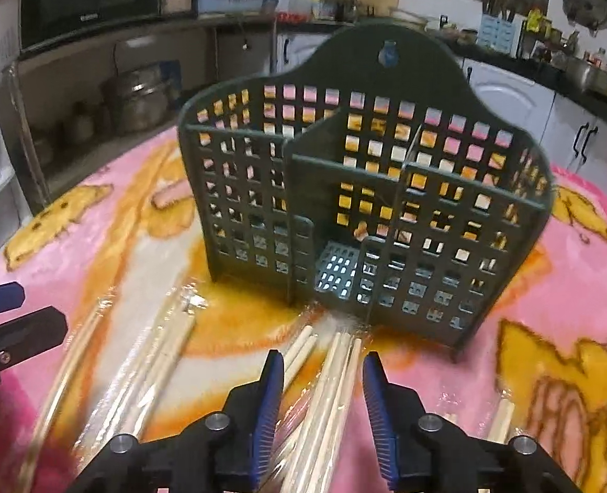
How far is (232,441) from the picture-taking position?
70mm

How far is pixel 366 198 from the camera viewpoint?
21.2cm

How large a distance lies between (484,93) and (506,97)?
0.098 m

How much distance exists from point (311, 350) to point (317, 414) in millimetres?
40

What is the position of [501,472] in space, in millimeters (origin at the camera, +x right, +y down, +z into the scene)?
(49, 55, 53)

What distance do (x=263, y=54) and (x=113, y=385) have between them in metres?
1.569

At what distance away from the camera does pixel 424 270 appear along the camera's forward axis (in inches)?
6.00

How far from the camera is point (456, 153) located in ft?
0.574

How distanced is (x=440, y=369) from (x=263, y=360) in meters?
0.101

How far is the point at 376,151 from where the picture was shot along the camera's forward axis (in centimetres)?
19.6

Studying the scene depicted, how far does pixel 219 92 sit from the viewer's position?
0.550 feet

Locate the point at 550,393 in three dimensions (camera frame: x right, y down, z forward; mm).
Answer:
(155, 88, 142)

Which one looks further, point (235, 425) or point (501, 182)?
point (501, 182)

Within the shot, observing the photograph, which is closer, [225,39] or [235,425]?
[235,425]

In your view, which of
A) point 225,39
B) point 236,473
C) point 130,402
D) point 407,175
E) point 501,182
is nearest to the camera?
point 236,473

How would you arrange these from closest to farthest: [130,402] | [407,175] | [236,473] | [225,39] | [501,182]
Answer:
[236,473], [407,175], [130,402], [501,182], [225,39]

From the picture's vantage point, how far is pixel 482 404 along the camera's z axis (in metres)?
0.143

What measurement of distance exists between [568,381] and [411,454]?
174 millimetres

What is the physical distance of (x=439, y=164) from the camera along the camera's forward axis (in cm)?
17.8

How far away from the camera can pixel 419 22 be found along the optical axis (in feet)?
4.223

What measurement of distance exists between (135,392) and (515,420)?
0.216 m

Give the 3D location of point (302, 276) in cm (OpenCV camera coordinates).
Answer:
(-0.1, 1.7, 18.8)

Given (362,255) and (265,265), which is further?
(265,265)
